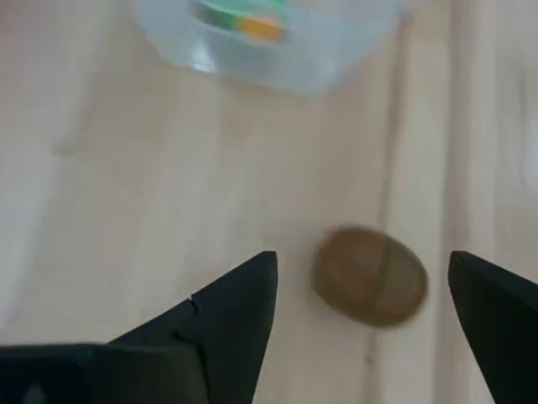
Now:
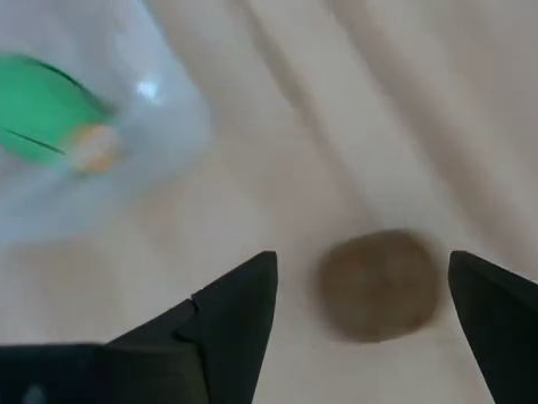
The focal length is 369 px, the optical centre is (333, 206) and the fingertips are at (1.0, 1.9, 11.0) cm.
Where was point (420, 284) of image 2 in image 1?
[408, 285]
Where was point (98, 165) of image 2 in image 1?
[251, 27]
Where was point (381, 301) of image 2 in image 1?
[374, 291]
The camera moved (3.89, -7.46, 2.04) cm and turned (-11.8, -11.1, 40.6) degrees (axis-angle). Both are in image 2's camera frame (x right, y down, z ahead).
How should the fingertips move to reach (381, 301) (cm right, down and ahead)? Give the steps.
Match in image 1: (374, 291)
Lens distortion: small
Without the rotation = (374, 291) rotated by (11.8, 11.1, -40.6) degrees = (464, 148)
Disparity in y = 148 - 301 = -153 px
Pixels from centre = 148 - 206 = -58 px
Depth = (focal length × move down - pixels from centre × move ahead) / disparity = (369 × (-7.46) - (-58) × 2.04) / (-153) = (-2752.74 - (-118.32)) / (-153) = -2634.42 / (-153) = 17.2 cm
Right of the camera = (x - centre x) × depth / focal length = (381 - 333) × 17.2 / 369 = 2.2 cm
Down from the camera = (y - centre y) × depth / focal length = (301 - 206) × 17.2 / 369 = 4.4 cm
From the fingertips = (right, down, depth) - fingertips = (2.2, 4.4, 17.2) - (1.0, 1.9, 11.0) = (1.2, 2.5, 6.2) cm
Would the fingertips close on that exact spot? no
